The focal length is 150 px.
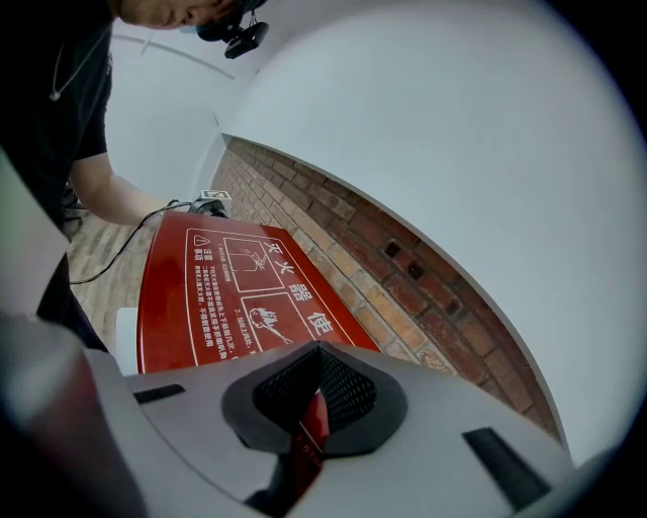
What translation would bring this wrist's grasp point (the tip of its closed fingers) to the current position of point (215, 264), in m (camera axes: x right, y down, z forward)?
(-0.087, -0.055, 0.018)

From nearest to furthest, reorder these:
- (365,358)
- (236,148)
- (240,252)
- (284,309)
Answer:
1. (365,358)
2. (284,309)
3. (240,252)
4. (236,148)

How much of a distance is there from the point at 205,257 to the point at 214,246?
0.068ft

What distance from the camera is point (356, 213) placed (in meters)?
0.43

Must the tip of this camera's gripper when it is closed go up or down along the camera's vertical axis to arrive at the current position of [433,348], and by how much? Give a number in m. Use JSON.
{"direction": "down", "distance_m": 0.139}

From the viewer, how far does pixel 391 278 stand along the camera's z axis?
0.36m

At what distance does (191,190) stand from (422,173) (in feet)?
8.48

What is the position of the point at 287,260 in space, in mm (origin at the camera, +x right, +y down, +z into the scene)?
(-39, -8, 189)

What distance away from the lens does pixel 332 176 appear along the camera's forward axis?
338 millimetres

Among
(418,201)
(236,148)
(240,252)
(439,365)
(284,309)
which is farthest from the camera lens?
(236,148)

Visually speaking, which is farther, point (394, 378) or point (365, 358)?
point (365, 358)

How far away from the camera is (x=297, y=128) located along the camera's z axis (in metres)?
0.40

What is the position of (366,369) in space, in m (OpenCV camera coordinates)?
(0.024, 0.052, 0.067)

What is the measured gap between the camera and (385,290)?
0.37m

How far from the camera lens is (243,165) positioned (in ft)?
3.31

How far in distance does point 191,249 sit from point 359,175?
300 millimetres

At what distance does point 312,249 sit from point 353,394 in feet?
1.56

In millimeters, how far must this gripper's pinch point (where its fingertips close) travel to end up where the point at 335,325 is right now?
47

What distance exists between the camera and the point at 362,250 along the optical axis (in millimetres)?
413

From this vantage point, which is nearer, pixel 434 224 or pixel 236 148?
pixel 434 224

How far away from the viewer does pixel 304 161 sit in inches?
14.63

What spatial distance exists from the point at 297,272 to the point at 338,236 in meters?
0.31

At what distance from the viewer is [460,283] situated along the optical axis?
26.3 cm

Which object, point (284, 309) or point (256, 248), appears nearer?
point (284, 309)

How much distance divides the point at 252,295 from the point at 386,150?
0.33 m

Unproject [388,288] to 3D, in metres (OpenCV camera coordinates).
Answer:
(0.176, 0.055, 0.365)

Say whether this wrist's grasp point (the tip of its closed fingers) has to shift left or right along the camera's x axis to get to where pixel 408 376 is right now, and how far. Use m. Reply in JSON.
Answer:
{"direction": "right", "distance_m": 0.050}
